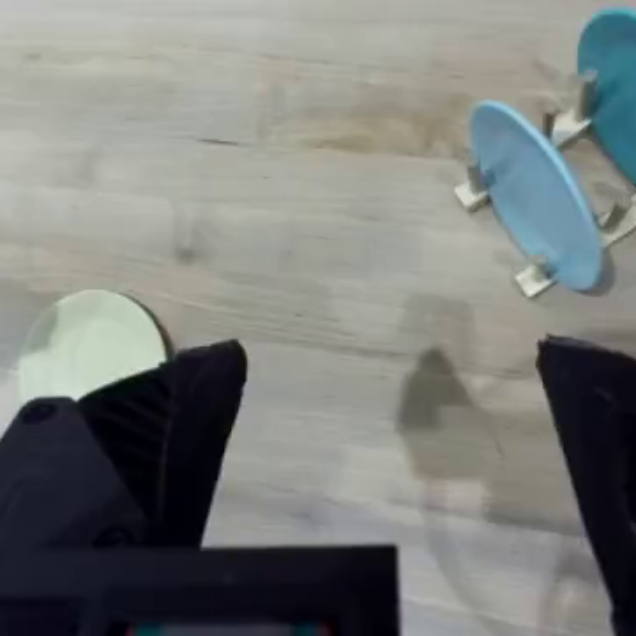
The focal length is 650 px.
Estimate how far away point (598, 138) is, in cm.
40.7
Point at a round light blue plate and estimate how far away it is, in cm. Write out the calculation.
Pixel: (543, 209)
Endpoints: (481, 105), (590, 287)
Size in pixels = √((590 − 481)² + (287 − 105)²) = 212 px
Physical size ≈ 10.9 cm
Depth = focal length × physical size ÷ size in pixels = 650 × 10.9 ÷ 212 = 33.4 cm
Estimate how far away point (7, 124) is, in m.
0.49
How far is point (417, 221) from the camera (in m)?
0.43
